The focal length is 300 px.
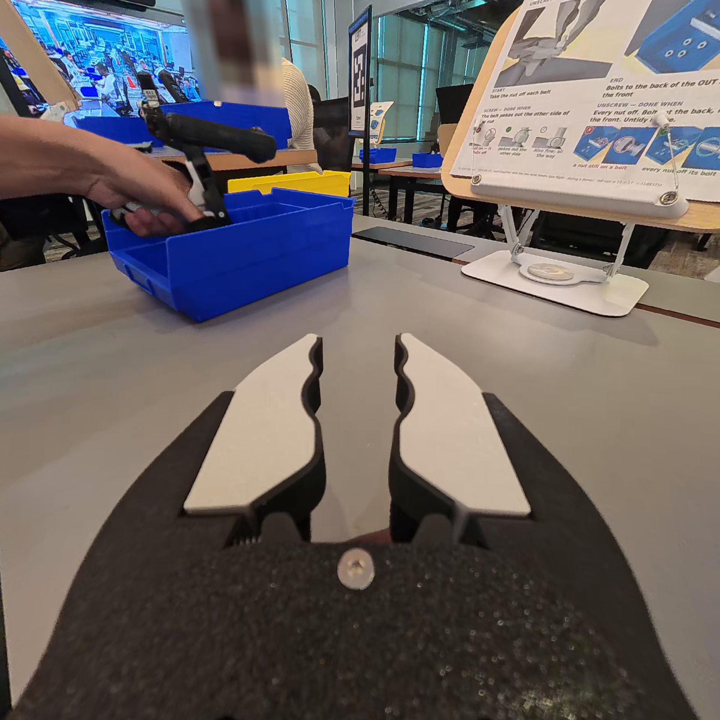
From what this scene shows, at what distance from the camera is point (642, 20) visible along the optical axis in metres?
0.303

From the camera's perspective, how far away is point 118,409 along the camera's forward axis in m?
0.250

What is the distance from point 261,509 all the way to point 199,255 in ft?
1.092

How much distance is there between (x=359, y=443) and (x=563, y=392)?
18.7 cm

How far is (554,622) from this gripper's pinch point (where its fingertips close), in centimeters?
11.4

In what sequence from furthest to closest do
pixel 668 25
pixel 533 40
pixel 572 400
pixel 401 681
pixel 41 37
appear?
pixel 41 37, pixel 533 40, pixel 668 25, pixel 572 400, pixel 401 681

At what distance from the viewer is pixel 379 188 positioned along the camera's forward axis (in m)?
4.358

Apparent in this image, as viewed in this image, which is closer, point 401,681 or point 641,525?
point 401,681

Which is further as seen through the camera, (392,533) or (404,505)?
(392,533)

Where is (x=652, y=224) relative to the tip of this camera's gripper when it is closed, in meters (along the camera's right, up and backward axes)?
(0.286, 0.122, -0.151)

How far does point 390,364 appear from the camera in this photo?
298mm

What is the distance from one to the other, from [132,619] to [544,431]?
10.00 inches

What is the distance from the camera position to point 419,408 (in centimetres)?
8.7

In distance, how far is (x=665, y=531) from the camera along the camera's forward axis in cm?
17.1

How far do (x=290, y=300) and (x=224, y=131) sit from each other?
7.82 inches

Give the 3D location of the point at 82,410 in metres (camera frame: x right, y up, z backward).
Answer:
(-0.230, -0.041, -0.250)

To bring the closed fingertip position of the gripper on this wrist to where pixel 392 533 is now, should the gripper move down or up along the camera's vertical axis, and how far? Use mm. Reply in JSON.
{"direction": "down", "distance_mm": 108}

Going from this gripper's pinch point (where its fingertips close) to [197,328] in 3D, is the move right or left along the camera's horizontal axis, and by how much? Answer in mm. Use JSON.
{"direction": "left", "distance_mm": 190}

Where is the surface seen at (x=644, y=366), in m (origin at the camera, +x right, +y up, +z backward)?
(0.277, -0.006, -0.293)

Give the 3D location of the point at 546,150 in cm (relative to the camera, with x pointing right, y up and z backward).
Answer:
(21.7, 24.4, -35.1)

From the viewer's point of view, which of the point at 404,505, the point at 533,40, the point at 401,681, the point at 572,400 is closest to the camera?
the point at 401,681

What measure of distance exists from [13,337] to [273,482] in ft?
1.520

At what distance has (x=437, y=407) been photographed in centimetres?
8.8

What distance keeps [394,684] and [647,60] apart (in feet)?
1.677

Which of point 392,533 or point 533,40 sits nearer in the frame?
point 392,533

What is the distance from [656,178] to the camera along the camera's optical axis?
29.1 cm

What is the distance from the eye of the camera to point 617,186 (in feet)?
1.015
